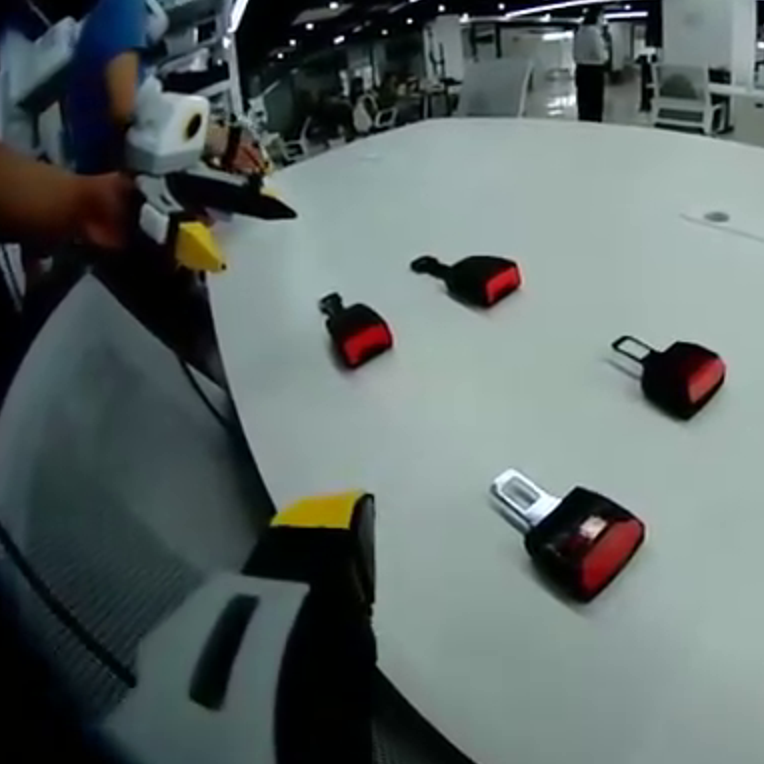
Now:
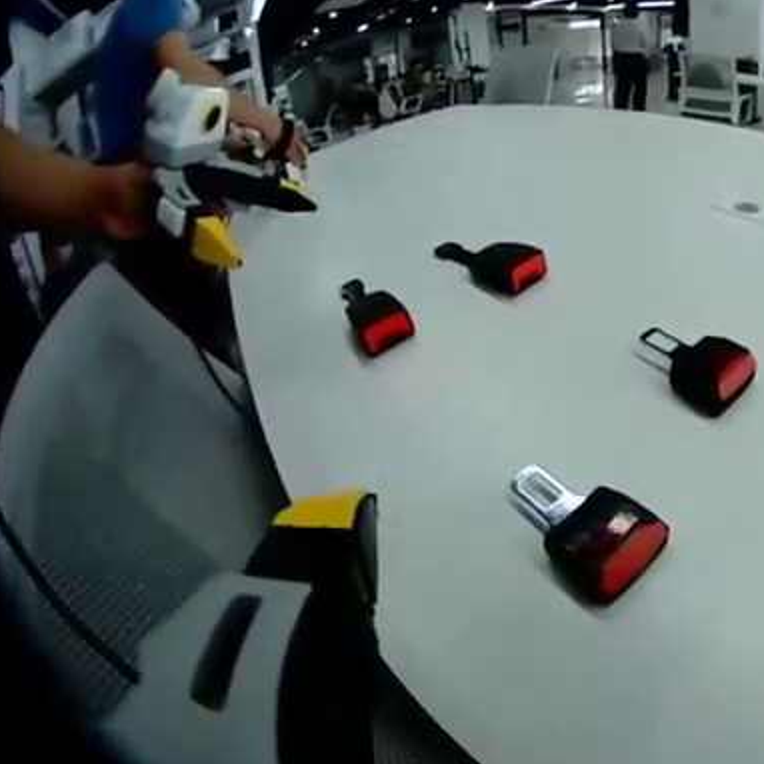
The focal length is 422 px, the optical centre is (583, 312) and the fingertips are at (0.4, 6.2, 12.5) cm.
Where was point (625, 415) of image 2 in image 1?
[597, 420]
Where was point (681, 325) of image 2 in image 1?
[651, 332]
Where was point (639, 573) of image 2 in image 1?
[617, 570]
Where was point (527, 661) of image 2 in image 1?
[513, 659]
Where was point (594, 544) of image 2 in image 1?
[573, 543]
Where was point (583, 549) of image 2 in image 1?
[562, 547]
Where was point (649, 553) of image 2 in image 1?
[626, 550]
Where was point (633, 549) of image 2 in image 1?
[610, 546]
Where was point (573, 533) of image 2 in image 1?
[552, 533]
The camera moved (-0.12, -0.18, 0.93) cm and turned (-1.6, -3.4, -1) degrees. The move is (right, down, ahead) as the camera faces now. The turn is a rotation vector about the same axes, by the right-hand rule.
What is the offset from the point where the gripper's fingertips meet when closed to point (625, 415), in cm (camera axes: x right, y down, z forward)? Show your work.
Match in image 1: (597, 420)
Lens distortion: small
Without the rotation = (597, 420) rotated by (1.6, 3.4, 1) degrees = (620, 408)
Shift in y = 408 − 415 = -7 px, too small to triangulate
Depth ≈ 27.5 cm
Right of the camera ≈ 2.8 cm
Down from the camera ≈ 6.9 cm
From the fingertips = (right, down, depth) − fingertips = (2.8, 6.9, 27.5) − (0.4, 6.2, 12.5) = (2.4, 0.7, 15.0) cm
Between the fingers? no
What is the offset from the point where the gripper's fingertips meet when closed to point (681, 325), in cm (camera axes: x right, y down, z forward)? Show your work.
Match in image 1: (651, 332)
Lens distortion: small
Without the rotation = (651, 332) rotated by (1.6, 3.4, 1) degrees = (677, 322)
Shift in x = 677 − 681 = -4 px, too small to triangulate
Depth ≈ 34.9 cm
Right of the camera = (x − centre x) × depth ÷ focal length = (681 − 583) × 34.9 ÷ 422 = 8.1 cm
Down from the camera = (y − centre y) × depth ÷ focal length = (325 − 312) × 34.9 ÷ 422 = 1.1 cm
From the fingertips = (right, down, depth) − fingertips = (8.1, 1.1, 34.9) − (0.4, 6.2, 12.5) = (7.7, -5.1, 22.4) cm
Between the fingers? no
